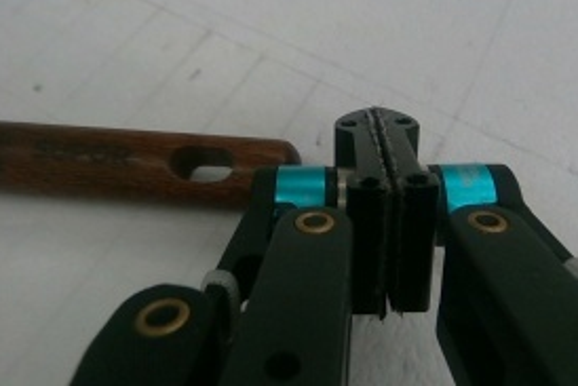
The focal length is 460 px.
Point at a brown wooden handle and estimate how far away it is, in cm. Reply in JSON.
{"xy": [70, 161], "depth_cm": 10.9}
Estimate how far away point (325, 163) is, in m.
0.12
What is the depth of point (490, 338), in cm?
5.9
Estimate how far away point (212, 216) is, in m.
0.11
